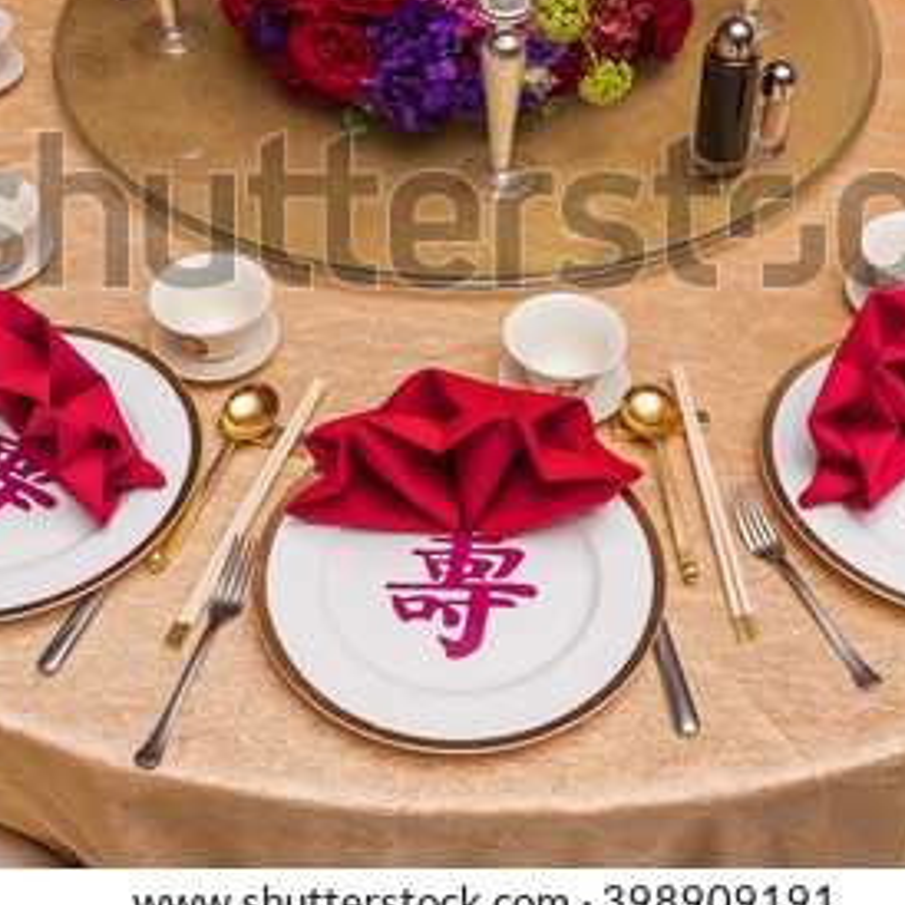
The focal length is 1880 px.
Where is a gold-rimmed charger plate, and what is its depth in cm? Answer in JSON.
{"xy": [431, 655], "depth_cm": 127.2}
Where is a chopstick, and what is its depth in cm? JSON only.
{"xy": [715, 506], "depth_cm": 137.8}
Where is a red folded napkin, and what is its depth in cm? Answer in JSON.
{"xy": [460, 460], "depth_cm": 133.6}
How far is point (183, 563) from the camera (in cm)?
134.8
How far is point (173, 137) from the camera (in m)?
1.74
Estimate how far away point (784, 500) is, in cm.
137.2
